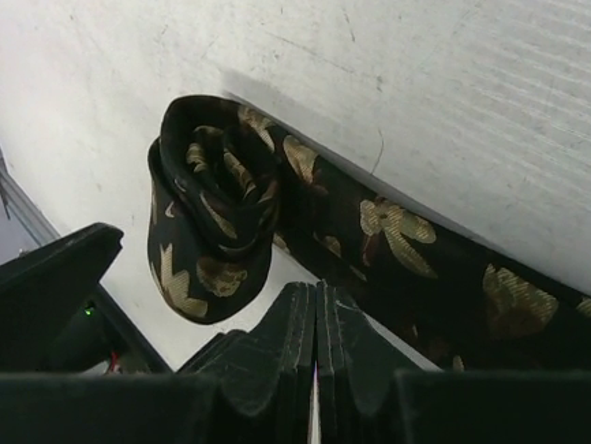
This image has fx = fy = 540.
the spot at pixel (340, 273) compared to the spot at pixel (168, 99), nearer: The spot at pixel (340, 273).
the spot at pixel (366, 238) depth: 17.7 cm.
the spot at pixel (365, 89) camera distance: 17.0 cm.
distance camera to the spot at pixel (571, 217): 13.3 cm.
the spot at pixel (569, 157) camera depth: 12.8 cm.
